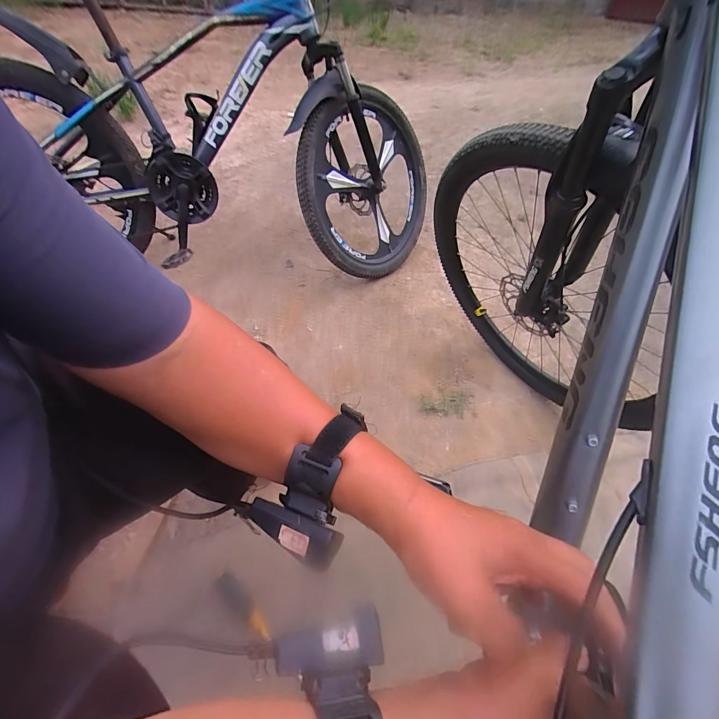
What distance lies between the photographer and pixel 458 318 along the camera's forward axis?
1.16 meters

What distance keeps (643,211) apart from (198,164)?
104.3 cm

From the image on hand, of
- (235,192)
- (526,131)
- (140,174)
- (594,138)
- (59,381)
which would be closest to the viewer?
(59,381)

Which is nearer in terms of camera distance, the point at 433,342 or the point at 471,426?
the point at 471,426

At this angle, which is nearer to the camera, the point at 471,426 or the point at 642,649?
the point at 642,649

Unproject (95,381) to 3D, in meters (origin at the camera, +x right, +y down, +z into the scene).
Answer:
(-0.192, 0.016, 0.269)

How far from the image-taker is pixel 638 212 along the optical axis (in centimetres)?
30.2

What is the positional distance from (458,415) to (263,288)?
763 mm

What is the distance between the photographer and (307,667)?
23.8 centimetres

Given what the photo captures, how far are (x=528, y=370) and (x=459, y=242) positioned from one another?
38.9cm

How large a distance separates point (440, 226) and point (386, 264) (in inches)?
14.52

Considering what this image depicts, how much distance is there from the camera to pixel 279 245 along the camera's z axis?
1.37 m

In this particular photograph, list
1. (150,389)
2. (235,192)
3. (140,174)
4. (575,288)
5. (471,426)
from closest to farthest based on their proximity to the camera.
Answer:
(150,389), (575,288), (471,426), (140,174), (235,192)

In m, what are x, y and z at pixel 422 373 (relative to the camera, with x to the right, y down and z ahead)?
(0.171, 0.038, 1.008)

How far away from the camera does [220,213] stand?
149.2 cm

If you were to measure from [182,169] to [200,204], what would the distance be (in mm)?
94

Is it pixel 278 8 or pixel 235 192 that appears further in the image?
pixel 235 192

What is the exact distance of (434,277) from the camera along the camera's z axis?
50.74 inches

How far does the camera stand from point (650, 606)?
16.6 cm

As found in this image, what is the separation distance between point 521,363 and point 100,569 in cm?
103.7

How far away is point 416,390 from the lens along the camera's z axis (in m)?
0.96

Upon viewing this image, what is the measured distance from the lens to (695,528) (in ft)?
0.52

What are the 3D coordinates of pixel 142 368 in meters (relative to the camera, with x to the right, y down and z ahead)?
(-0.154, 0.006, 0.263)
